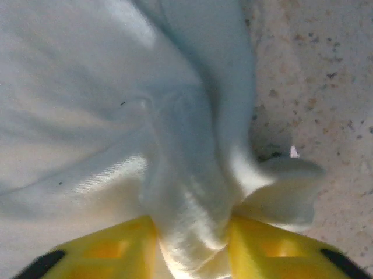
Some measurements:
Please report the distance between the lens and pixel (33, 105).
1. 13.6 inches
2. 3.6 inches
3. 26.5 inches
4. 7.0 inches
2
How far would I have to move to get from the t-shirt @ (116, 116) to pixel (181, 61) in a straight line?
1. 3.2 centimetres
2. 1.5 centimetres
1
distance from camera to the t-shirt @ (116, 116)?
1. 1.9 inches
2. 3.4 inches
2
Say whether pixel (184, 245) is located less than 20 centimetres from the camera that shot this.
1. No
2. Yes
2
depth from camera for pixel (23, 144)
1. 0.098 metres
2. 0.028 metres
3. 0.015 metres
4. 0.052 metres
1
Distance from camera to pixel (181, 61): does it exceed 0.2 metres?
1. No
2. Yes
1
